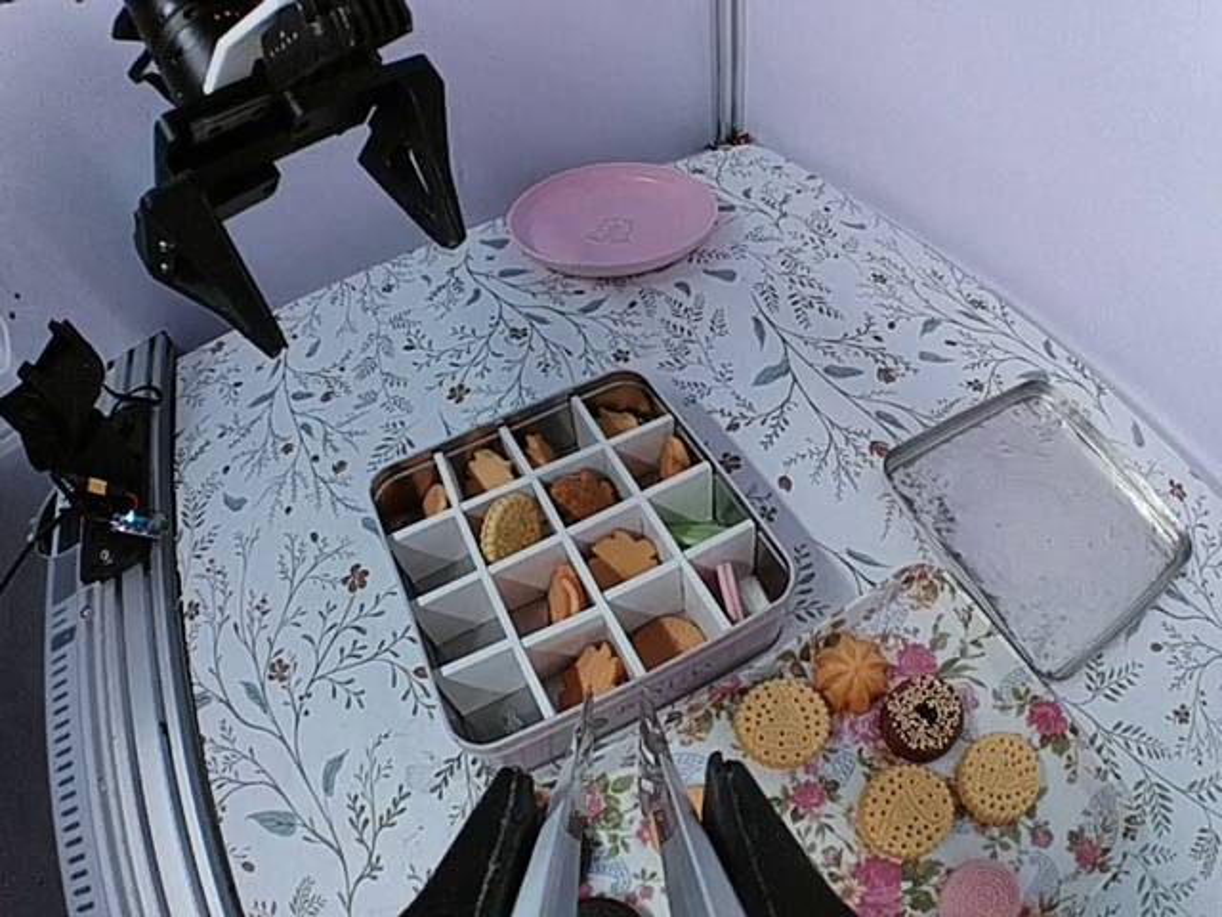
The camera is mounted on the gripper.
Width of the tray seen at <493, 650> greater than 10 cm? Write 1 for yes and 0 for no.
1
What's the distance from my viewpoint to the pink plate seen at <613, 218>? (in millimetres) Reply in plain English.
In this image, the depth of the pink plate seen at <613, 218> is roughly 612 mm.
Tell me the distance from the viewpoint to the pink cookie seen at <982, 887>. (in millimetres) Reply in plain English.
From where the picture was taken, the pink cookie seen at <982, 887> is about 227 mm away.
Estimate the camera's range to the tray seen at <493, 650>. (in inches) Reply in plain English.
Relative to the camera, the tray seen at <493, 650> sits at a depth of 11.6 in.
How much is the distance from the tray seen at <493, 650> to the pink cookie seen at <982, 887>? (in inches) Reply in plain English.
The straight-line distance between the tray seen at <493, 650> and the pink cookie seen at <982, 887> is 10.5 in.
